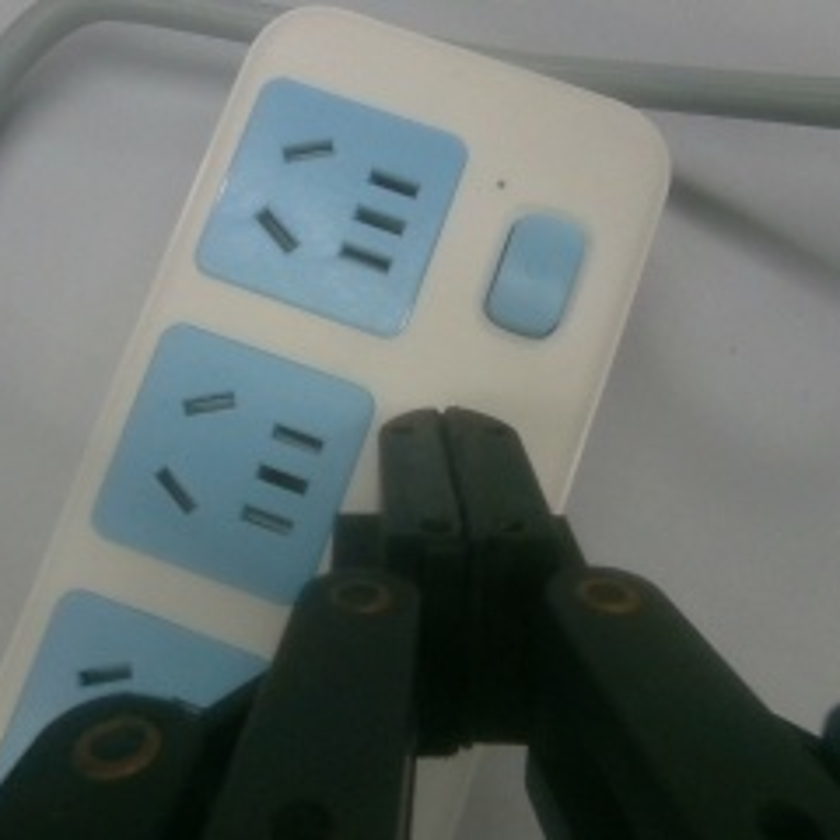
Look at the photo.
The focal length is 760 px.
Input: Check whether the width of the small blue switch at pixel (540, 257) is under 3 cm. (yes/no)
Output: yes
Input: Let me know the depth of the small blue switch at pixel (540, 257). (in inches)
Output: about 5 in
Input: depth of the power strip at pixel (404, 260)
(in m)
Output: about 0.12 m
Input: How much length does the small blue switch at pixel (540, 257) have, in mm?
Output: about 19 mm
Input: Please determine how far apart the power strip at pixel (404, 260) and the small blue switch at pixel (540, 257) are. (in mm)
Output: about 21 mm
